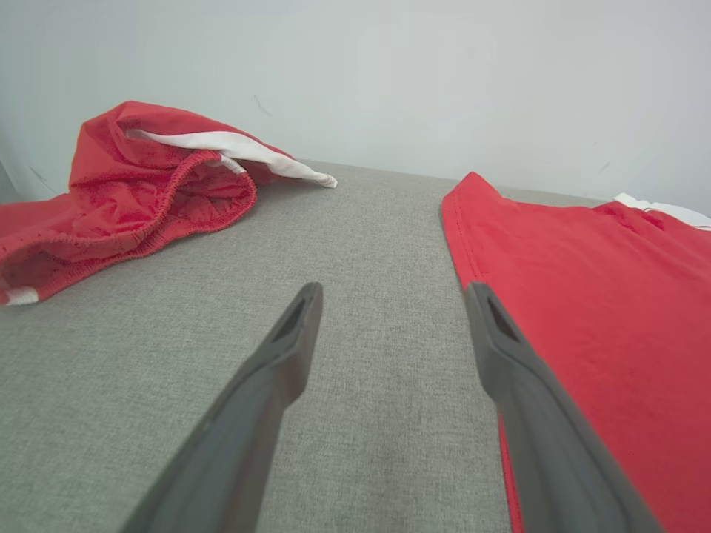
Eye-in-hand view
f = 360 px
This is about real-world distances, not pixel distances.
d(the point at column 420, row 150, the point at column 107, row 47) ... 505 millimetres
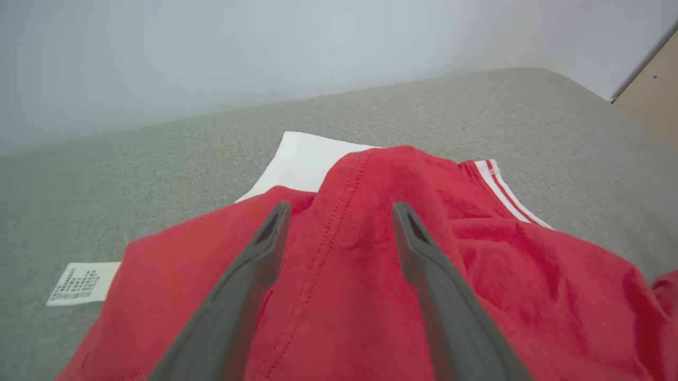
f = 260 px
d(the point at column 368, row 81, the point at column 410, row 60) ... 96 millimetres
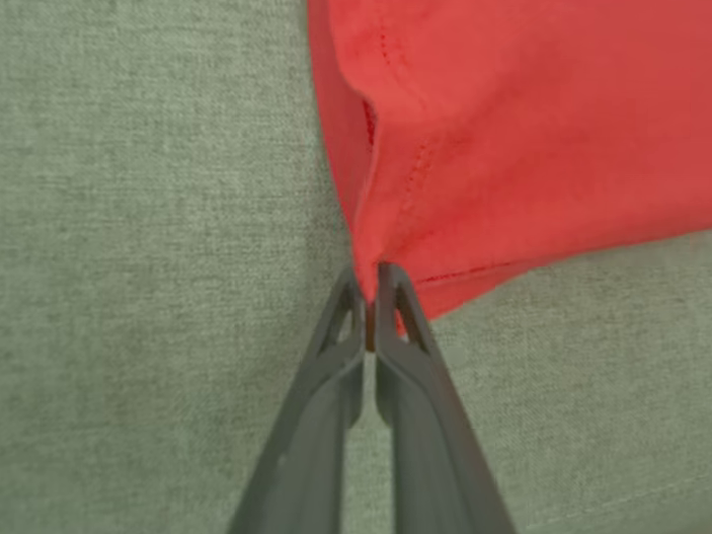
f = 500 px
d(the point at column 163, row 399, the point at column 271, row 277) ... 32 millimetres
